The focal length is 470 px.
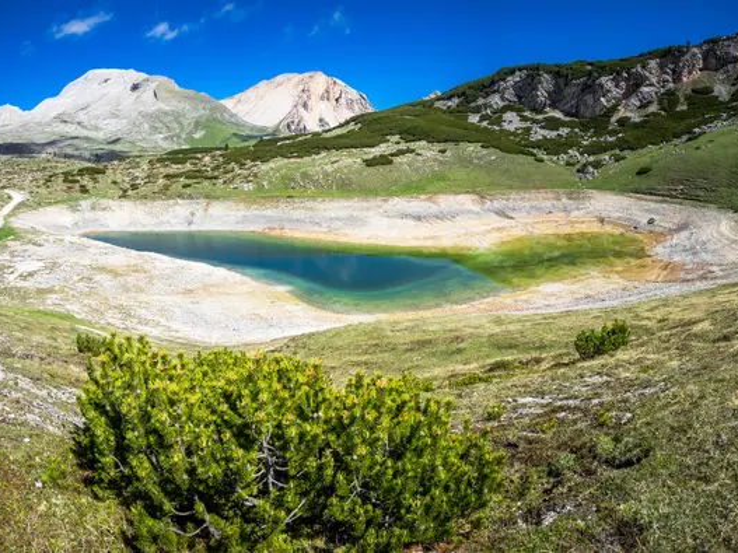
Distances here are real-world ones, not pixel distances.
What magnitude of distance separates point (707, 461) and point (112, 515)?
1135cm

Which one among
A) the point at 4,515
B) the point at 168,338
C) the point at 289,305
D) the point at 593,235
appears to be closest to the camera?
the point at 4,515

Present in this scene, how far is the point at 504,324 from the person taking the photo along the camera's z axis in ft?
102

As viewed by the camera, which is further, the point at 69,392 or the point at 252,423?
the point at 69,392

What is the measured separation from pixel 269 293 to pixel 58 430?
3588 centimetres

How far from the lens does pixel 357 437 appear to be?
8747mm

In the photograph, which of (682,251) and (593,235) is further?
(593,235)

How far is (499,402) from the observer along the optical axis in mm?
17111

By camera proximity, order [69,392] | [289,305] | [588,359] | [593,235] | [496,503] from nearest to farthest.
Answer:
1. [496,503]
2. [69,392]
3. [588,359]
4. [289,305]
5. [593,235]

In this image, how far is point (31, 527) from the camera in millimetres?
7461

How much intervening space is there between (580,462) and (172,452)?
924 cm

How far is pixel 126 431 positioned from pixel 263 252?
60.9 m

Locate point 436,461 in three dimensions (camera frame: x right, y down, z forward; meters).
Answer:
(1.28, 3.52, 9.04)

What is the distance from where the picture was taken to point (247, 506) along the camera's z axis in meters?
8.57

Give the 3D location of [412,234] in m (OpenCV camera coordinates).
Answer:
(6.94, -6.73, 76.06)

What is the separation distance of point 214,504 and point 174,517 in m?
0.82

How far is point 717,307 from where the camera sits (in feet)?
83.6

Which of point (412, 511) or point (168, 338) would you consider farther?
point (168, 338)

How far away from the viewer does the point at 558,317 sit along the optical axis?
106 ft

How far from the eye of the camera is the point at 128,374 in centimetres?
934

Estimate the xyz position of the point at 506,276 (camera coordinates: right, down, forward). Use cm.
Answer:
(1526, 1, 5295)

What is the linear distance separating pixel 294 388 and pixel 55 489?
4725mm

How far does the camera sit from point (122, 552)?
25.6ft
